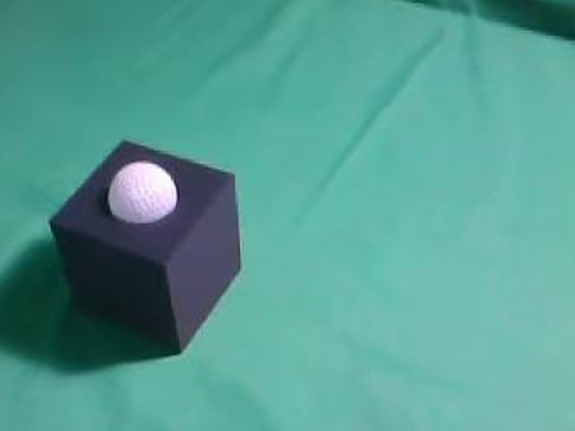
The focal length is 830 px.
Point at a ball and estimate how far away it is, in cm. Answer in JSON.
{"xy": [142, 193], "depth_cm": 46.5}
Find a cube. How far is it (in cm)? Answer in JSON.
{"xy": [183, 267], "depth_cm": 46.7}
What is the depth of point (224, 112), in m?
0.664
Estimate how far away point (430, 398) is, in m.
0.471
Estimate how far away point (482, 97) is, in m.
0.639
